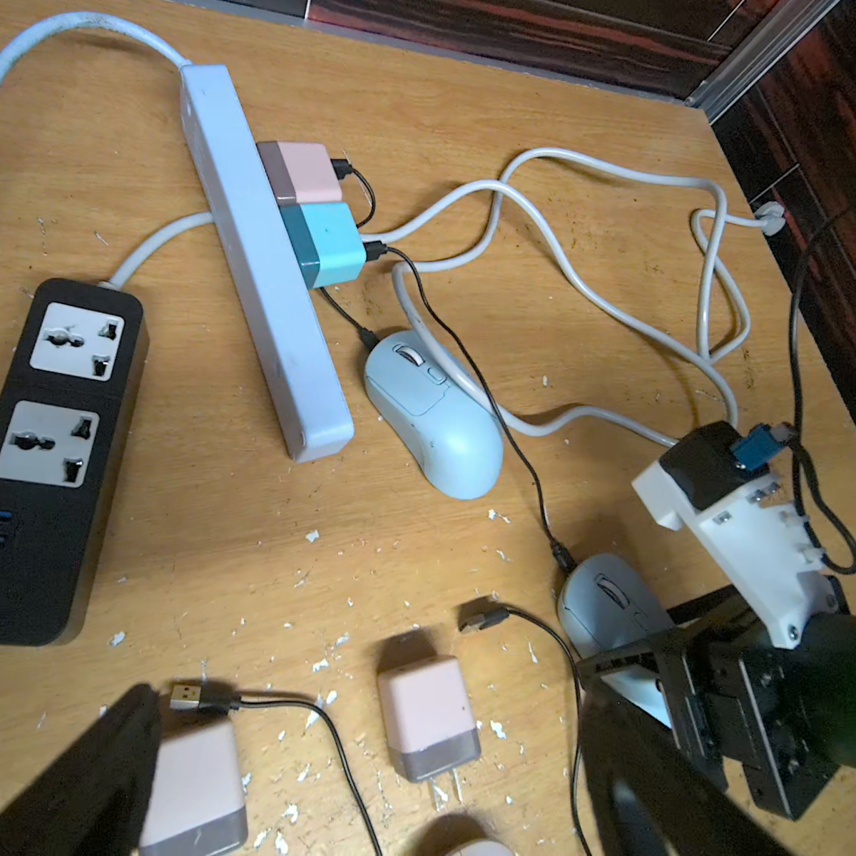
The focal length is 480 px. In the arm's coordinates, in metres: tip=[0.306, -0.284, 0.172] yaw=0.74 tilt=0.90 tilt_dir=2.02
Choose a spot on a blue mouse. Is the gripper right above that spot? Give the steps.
Blue mouse: pixel (444, 426)
Where the gripper would land: (247, 665)
Offset right in the image ≈ 0.097 m
Offset up in the image ≈ 0.118 m
Image right, in the arm's axes = (cos(yaw), sin(yaw)) = (cos(0.74), sin(0.74)) = (0.738, 0.674)
Image up, in the arm's axes = (-sin(yaw), cos(yaw)) = (-0.674, 0.738)
Move = offset right · image right + offset up · image up = 0.097 · (0.738, 0.674) + 0.118 · (-0.674, 0.738) = (-0.008, 0.152) m
New position = tip + move = (0.306, -0.284) + (-0.008, 0.152) = (0.298, -0.132) m
Distance to move = √((-0.008)² + 0.152²) = 0.152 m
Lined up (within 0.02 m)? 0.152 ≥ 0.02, so no
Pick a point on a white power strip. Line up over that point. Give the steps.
White power strip: pixel (311, 411)
Where the gripper would land: (247, 665)
Offset right in the image ≈ 0.016 m
Offset up in the image ≈ 0.109 m
Image right, in the arm's axes = (cos(yaw), sin(yaw)) = (cos(0.74), sin(0.74)) = (0.738, 0.674)
Image up, in the arm's axes = (-sin(yaw), cos(yaw)) = (-0.674, 0.738)
Move = offset right · image right + offset up · image up = 0.016 · (0.738, 0.674) + 0.109 · (-0.674, 0.738) = (-0.062, 0.091) m
New position = tip + move = (0.306, -0.284) + (-0.062, 0.091) = (0.244, -0.193) m
Distance to move = √((-0.062)² + 0.091²) = 0.110 m
Already lined up (within 0.02 m)? 0.110 ≥ 0.02, so no
